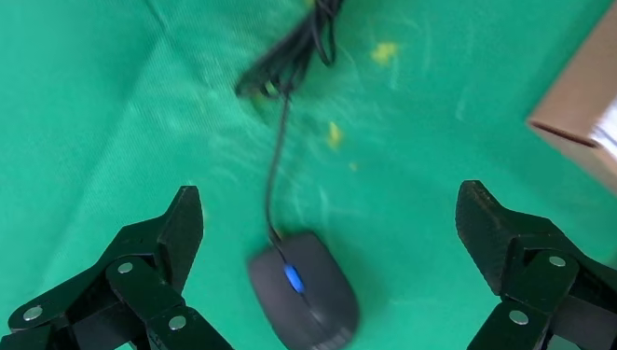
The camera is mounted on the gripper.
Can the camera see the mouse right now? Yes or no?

yes

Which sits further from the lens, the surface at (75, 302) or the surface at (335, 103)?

the surface at (335, 103)

